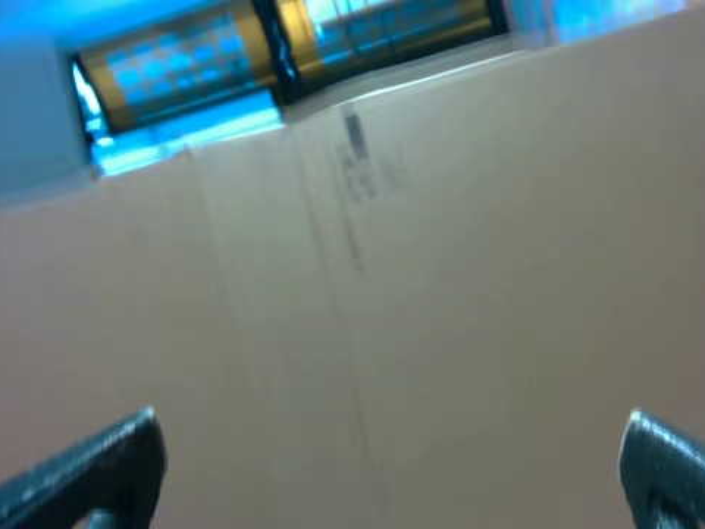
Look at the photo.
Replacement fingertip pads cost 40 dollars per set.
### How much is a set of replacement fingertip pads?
40 dollars per set

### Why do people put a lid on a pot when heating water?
A lid traps heat and steam, so the water boils sooner.

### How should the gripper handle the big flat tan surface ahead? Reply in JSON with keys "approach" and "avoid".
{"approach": "move in slowly and use light contact, or find a free edge to grip", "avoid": "pressing the fingertips hard into the flat face"}

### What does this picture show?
It's a blurry view between two dark gripper fingertips of a broad tan surface, with bright blue light and gold-framed panels along the top.

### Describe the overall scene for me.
A large, plain tan surface fills most of the blurry view, with a faint vertical seam and some smudged dark markings near its top. Above it, there are bright blue-lit areas and gold-and-black framed panels with a grid pattern. Two dark gripper fingertips show at the lower corners.

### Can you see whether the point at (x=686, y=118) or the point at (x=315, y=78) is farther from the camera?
the point at (x=315, y=78)

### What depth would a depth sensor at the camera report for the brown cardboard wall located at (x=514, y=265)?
65.3 cm

